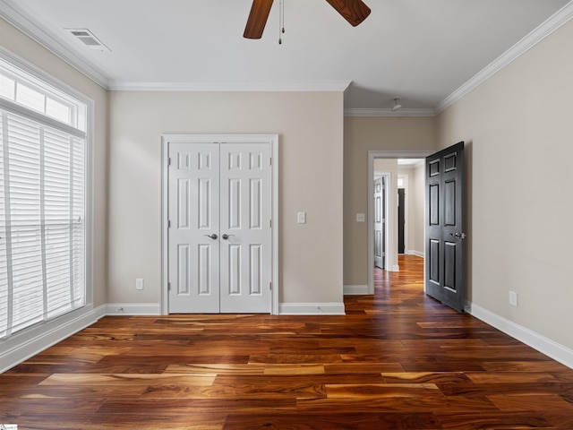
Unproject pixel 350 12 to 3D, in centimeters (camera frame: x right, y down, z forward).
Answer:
(39, -125, 183)

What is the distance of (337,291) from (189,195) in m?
2.09

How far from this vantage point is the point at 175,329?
10.1ft

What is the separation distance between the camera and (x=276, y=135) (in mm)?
3494

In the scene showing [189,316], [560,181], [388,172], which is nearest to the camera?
[560,181]

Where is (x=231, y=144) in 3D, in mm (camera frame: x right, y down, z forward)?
(-650, -829, 3506)

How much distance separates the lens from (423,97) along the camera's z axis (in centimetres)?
396

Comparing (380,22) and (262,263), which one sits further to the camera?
(262,263)

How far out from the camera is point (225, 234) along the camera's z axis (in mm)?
3502

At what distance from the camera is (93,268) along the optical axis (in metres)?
3.28

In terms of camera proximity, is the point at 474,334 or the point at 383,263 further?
the point at 383,263

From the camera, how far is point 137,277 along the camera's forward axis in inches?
138

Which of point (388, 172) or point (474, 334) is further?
point (388, 172)

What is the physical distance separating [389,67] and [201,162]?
2317 millimetres

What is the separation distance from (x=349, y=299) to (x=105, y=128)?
3773 mm

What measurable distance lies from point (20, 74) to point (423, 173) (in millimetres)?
8322

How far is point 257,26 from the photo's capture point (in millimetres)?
1949

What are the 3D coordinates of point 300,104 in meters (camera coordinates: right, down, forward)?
(0.16, -1.31, 3.52)

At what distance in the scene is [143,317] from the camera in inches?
136

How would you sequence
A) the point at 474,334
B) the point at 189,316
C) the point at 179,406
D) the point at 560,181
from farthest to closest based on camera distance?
the point at 189,316 → the point at 474,334 → the point at 560,181 → the point at 179,406

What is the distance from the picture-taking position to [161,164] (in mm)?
3504

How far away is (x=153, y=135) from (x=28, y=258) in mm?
1766

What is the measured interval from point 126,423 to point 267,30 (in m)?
2.96
